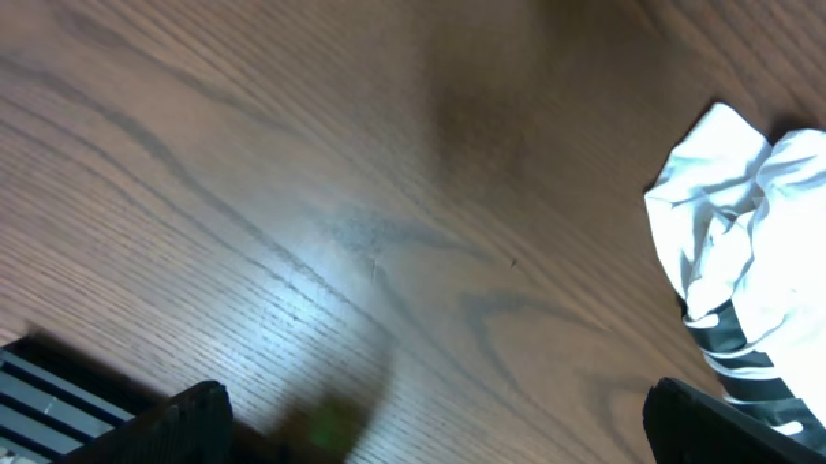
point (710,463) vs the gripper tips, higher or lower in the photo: lower
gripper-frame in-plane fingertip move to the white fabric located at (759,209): right 219 millimeters / down 37 millimeters
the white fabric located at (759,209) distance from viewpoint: 301 millimeters
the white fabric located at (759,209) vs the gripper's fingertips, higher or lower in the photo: higher
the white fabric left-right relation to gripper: right
